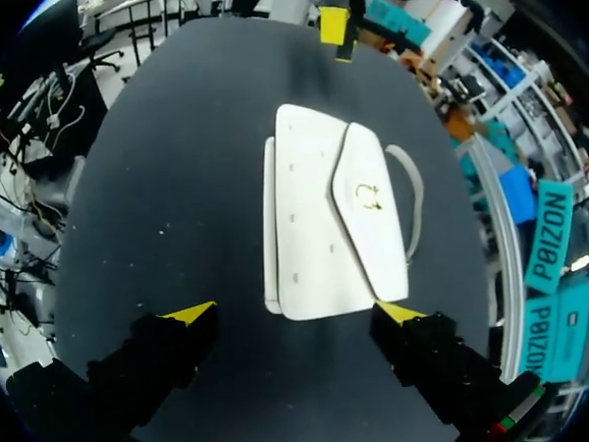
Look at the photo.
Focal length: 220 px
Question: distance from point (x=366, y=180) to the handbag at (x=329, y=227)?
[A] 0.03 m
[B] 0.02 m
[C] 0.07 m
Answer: C

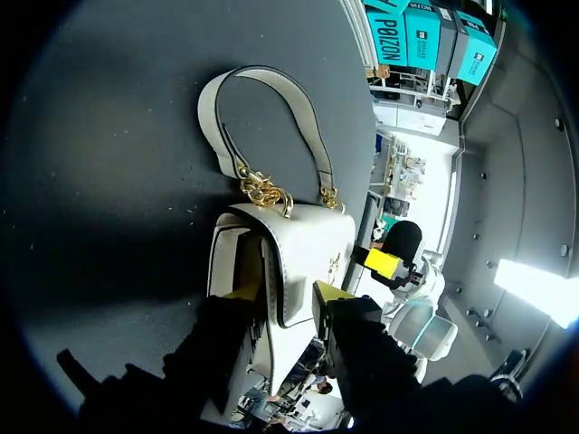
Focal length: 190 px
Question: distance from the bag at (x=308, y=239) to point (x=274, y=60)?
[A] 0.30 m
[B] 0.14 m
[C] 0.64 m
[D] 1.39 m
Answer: B

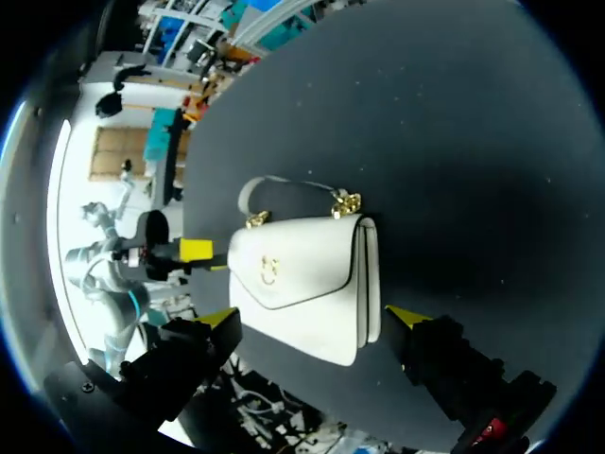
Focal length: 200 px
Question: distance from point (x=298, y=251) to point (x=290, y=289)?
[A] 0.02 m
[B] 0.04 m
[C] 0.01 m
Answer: B

